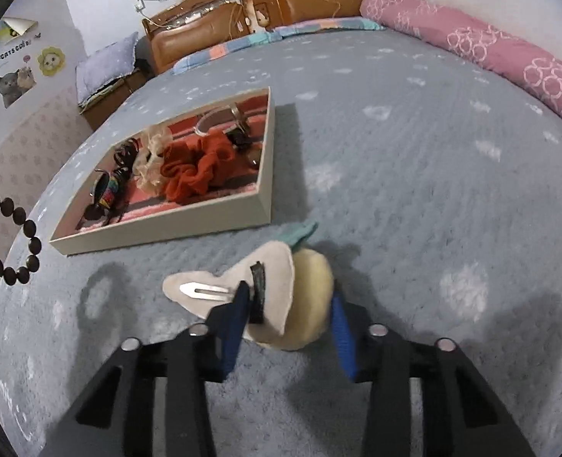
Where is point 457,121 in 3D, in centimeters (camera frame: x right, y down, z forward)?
(21.6, -13.1, 20.7)

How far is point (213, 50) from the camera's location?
1.050 metres

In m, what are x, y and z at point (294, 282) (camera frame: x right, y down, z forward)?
(0.006, 0.025, 0.108)

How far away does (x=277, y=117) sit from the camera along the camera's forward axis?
0.992 ft

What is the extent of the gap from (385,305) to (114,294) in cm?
22.3

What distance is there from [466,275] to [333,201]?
114mm

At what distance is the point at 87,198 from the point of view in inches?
11.65

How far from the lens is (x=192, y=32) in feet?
3.883

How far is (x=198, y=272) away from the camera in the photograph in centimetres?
15.8

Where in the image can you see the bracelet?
(8, 240)

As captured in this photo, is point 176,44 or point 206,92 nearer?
point 206,92

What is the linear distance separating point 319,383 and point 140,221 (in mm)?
179

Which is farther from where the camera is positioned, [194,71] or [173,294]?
[194,71]

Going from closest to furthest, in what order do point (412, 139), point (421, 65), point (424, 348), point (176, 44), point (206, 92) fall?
1. point (424, 348)
2. point (412, 139)
3. point (421, 65)
4. point (206, 92)
5. point (176, 44)

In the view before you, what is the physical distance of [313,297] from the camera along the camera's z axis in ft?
0.342

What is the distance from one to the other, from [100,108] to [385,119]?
209.9cm

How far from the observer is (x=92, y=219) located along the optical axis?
0.236 meters

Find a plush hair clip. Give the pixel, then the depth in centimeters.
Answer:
[263,298], 11.0 centimeters

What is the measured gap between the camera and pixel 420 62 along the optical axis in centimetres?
38.1
